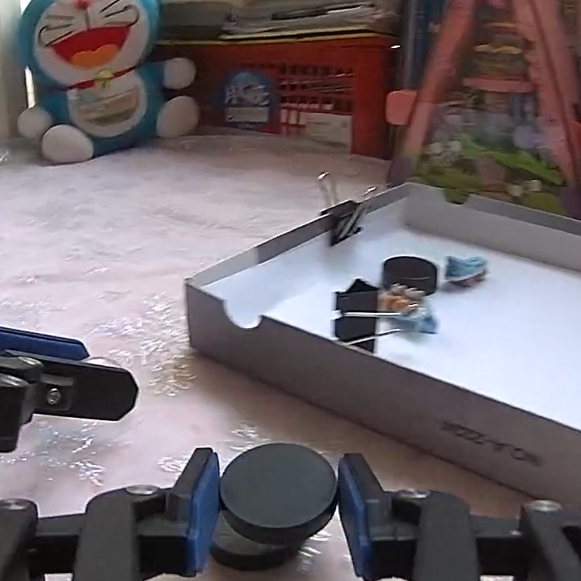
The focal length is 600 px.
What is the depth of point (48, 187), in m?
0.552
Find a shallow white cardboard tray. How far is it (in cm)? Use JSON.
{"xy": [562, 379], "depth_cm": 25.2}
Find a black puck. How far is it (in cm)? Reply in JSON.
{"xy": [410, 271], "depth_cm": 32.9}
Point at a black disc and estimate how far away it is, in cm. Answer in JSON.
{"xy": [282, 488], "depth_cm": 13.7}
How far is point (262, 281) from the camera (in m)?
0.306
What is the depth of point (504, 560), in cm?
8.5
